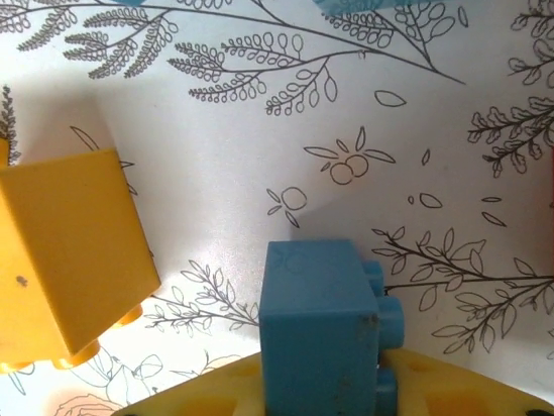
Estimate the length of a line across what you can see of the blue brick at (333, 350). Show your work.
True size ~ 1.9 cm
Opposite edges: (262, 350), (379, 350)
Size in pixels = 379 - 262 = 117 px
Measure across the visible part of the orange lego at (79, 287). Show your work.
True size ~ 4.5 cm
Opposite edges: (79, 156), (79, 362)
Size in pixels = 362 - 156 = 206 px
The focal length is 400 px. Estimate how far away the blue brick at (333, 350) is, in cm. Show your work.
Distance = focal length * true size / size in pixels = 400 * 1.9 / 117 = 6.5 cm
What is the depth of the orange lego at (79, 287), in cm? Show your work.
Distance = focal length * true size / size in pixels = 400 * 4.5 / 206 = 8.7 cm
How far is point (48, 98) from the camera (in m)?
0.10
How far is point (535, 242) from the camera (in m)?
0.09
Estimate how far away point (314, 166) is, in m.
0.09
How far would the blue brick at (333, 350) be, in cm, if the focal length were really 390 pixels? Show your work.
Distance = focal length * true size / size in pixels = 390 * 1.9 / 117 = 6.3 cm
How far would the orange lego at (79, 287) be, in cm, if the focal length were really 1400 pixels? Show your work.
Distance = focal length * true size / size in pixels = 1400 * 4.5 / 206 = 30.6 cm
